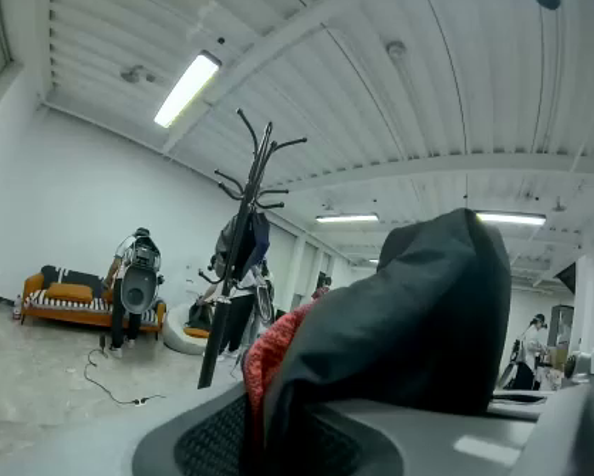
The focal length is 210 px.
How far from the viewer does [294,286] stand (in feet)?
16.862

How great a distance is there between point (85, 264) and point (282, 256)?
3908mm

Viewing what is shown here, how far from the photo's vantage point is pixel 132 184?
8.548 ft

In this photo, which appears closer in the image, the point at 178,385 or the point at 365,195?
the point at 178,385

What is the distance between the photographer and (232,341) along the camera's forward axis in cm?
257.8

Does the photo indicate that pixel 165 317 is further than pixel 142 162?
No

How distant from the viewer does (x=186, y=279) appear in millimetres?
3026

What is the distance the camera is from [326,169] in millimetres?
3226

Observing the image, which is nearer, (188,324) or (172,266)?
(188,324)

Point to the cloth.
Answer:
(432,317)

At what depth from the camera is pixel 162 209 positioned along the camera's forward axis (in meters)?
2.934

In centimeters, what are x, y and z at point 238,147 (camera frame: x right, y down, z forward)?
(-81.7, -135.2, 301.4)

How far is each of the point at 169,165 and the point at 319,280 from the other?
13.931 feet

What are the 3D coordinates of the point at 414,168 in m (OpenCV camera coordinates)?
(1.411, -0.861, 2.510)

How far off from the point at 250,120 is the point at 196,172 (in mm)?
1539

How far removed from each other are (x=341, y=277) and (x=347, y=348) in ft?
19.339

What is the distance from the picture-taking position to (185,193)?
3239 millimetres

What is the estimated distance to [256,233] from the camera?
2.507 feet
